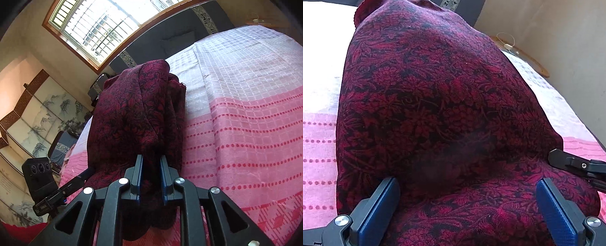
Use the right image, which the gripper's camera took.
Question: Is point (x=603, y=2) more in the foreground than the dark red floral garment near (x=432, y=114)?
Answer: no

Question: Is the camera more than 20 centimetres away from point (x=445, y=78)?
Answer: no

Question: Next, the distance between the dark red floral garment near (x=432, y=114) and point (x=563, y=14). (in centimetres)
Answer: I get 202.2 centimetres.

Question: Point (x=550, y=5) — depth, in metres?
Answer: The camera is 1.639 metres from point (x=550, y=5).

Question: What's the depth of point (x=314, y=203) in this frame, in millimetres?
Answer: That's 113 millimetres.

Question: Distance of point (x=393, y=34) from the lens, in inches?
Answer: I'd say 6.0 inches.

